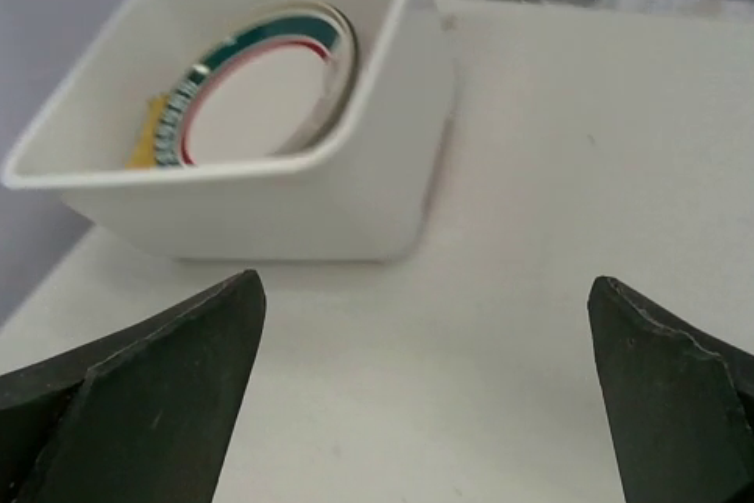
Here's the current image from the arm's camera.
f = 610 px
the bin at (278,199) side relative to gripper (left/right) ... left
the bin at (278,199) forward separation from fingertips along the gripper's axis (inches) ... 8.1
